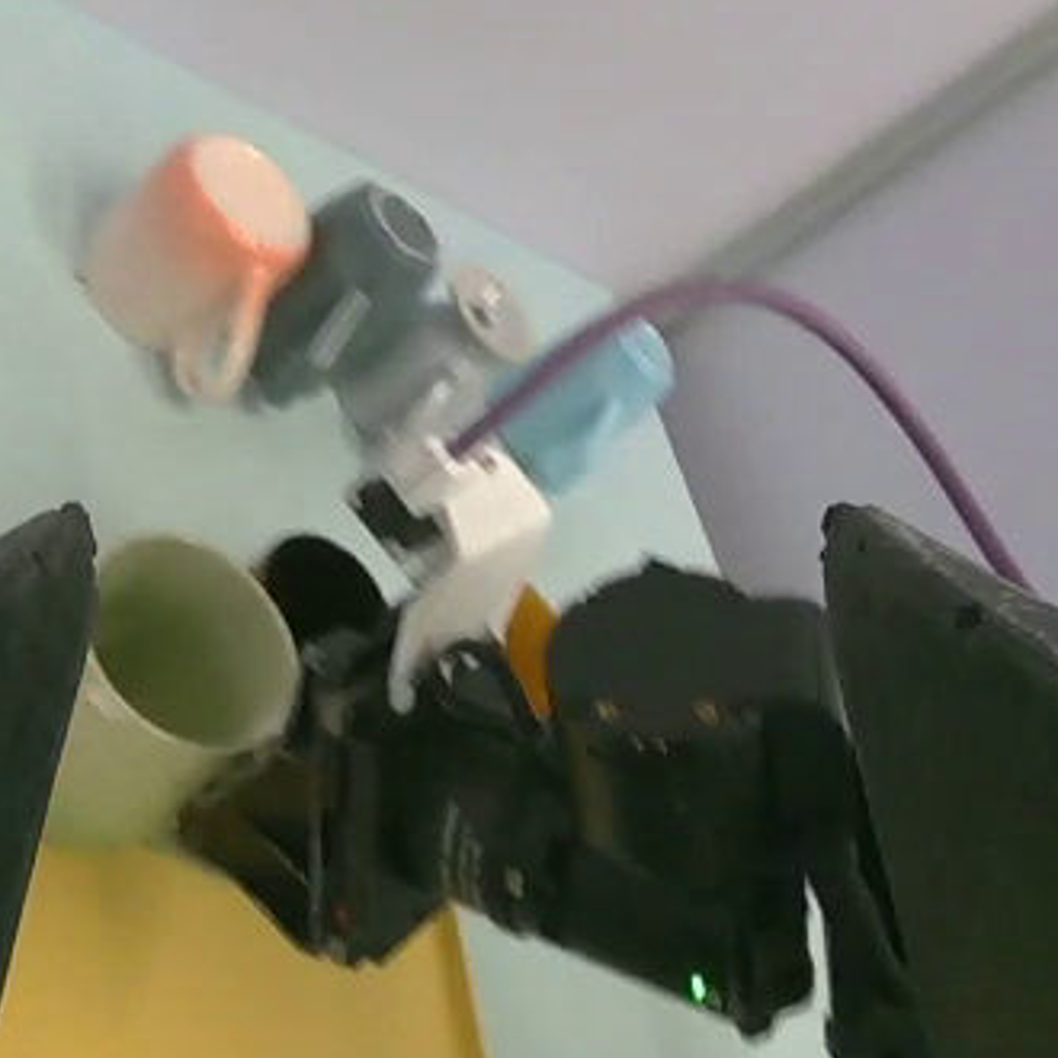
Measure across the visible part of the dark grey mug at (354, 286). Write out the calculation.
Actual size ≈ 11.8 cm
Endpoints: (302, 395), (398, 196)
Size in pixels = √((398 - 302)² + (395 - 196)²) = 221 px
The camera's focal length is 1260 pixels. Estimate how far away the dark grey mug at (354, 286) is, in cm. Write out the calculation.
Distance = focal length × actual size / size in pixels = 1260 × 11.8 / 221 = 67.3 cm
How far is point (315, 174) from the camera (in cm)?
86.6
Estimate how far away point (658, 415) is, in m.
1.067
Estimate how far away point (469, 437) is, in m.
0.376
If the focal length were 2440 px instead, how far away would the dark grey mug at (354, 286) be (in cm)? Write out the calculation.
Distance = focal length × actual size / size in pixels = 2440 × 11.8 / 221 = 130.3 cm
